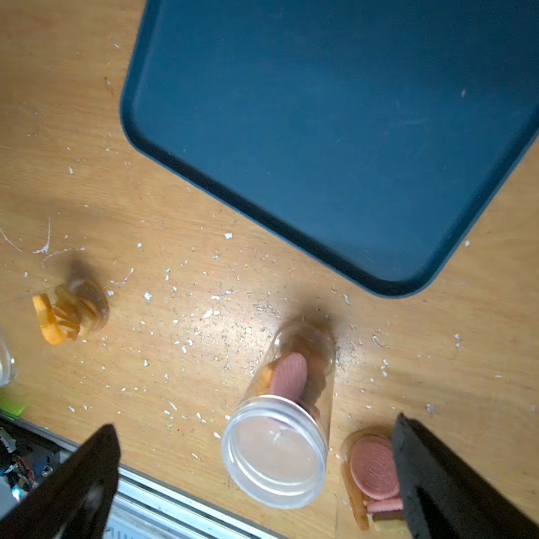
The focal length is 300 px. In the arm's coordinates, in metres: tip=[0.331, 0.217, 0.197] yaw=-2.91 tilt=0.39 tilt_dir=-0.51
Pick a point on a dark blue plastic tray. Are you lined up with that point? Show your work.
Dark blue plastic tray: at (357, 118)
Going straight down, the gripper lands at: (315, 283)
Error right in the picture ≈ 0.026 m
Error up in the picture ≈ 0.126 m
Picture right, in the arm's axes = (cos(yaw), sin(yaw)) = (cos(-2.91), sin(-2.91)) = (-0.973, -0.230)
Picture up, in the arm's axes = (-sin(yaw), cos(yaw)) = (0.230, -0.973)
Move = error right · picture right + error up · picture up = 0.026 · (-0.973, -0.230) + 0.126 · (0.230, -0.973) = (0.004, -0.129) m
Goal = tip + move = (0.331, 0.217) + (0.004, -0.129) = (0.335, 0.088) m
Length of the move = √(0.004² + (-0.129)²) = 0.129 m
Lined up (within 0.02 m)? 0.129 ≥ 0.02, so no
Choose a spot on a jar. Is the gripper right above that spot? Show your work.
Jar: at (276, 435)
Going straight down, the gripper lands at: (315, 283)
Error right in the picture ≈ -0.009 m
Error up in the picture ≈ -0.060 m
Picture right, in the arm's axes = (cos(yaw), sin(yaw)) = (cos(-2.91), sin(-2.91)) = (-0.973, -0.230)
Picture up, in the arm's axes = (-sin(yaw), cos(yaw)) = (0.230, -0.973)
Move = error right · picture right + error up · picture up = -0.009 · (-0.973, -0.230) + (-0.060) · (0.230, -0.973) = (-0.005, 0.060) m
Goal = tip + move = (0.331, 0.217) + (-0.005, 0.060) = (0.326, 0.277) m
Length of the move = √((-0.005)² + 0.060²) = 0.060 m
Lined up (within 0.02 m)? 0.060 ≥ 0.02, so no
